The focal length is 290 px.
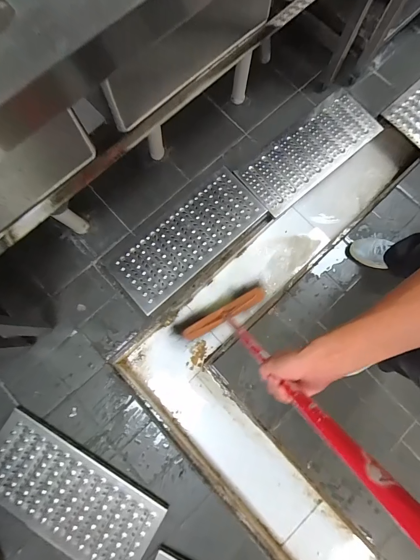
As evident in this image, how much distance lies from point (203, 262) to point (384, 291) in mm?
625

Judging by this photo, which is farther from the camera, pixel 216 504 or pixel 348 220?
pixel 348 220

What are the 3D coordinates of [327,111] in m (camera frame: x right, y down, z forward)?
(0.443, -0.635, 1.111)

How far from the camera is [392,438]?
0.957 m

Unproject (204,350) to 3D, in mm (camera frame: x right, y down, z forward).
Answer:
(-20, 262, 1096)

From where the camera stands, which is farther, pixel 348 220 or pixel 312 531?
pixel 348 220

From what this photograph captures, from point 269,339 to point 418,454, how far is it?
1.913 ft

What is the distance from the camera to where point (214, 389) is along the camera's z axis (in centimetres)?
107.0

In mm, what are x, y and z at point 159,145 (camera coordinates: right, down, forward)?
(-185, -494, 1076)

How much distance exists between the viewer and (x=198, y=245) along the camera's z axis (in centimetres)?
103.2

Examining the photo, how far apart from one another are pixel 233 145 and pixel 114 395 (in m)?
0.983

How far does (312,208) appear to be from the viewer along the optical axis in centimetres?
117.8

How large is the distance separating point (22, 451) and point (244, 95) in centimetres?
143.9

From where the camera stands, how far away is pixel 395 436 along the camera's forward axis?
957 millimetres

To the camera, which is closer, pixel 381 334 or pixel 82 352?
pixel 381 334

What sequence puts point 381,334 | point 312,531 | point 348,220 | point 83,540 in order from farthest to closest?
point 348,220
point 312,531
point 83,540
point 381,334

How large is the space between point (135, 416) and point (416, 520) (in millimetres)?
894

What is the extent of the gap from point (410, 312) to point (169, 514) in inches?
36.83

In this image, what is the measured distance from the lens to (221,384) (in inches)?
40.66

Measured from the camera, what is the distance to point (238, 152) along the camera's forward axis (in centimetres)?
109.9

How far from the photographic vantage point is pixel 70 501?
86.3 centimetres

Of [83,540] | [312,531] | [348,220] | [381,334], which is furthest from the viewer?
[348,220]

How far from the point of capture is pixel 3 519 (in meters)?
0.887
